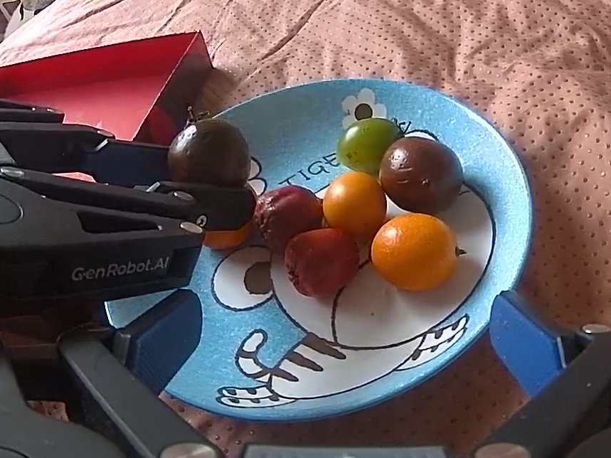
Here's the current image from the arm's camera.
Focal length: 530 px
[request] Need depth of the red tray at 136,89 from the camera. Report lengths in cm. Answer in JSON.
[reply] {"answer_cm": 38.3}
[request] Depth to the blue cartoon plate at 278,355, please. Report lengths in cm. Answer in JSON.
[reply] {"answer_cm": 21.5}
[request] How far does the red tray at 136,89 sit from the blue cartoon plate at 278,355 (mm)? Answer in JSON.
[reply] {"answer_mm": 257}
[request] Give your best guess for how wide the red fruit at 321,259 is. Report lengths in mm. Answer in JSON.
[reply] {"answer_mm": 32}
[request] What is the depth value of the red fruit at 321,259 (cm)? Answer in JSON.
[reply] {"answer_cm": 22.2}
